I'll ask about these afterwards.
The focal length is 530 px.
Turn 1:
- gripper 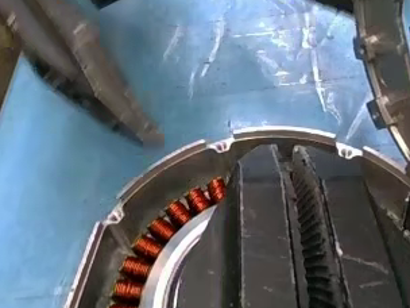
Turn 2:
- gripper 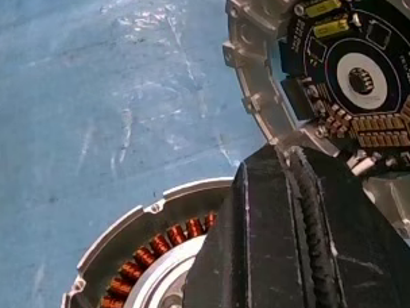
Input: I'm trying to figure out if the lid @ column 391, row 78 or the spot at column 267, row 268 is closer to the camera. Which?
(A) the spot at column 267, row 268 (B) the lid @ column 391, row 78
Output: A
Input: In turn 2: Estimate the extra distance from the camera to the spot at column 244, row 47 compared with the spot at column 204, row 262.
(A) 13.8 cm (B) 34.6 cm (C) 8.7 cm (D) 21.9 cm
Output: C
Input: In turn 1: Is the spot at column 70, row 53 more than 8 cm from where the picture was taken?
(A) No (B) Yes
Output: B
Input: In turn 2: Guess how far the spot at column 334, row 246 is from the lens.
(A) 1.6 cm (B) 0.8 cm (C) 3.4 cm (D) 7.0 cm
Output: D
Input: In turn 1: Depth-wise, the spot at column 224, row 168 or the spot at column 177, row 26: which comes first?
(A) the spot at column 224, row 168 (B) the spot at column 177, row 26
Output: A
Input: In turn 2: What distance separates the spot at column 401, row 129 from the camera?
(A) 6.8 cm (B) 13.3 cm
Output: B
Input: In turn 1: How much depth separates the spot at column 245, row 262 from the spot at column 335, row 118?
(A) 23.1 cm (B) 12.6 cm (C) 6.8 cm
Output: B
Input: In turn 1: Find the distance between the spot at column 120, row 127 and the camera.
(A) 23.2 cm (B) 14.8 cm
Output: B
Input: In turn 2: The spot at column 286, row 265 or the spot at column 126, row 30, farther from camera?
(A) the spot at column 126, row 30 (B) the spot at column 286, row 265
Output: A
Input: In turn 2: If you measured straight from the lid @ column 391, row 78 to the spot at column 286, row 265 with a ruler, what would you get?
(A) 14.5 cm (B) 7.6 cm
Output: B
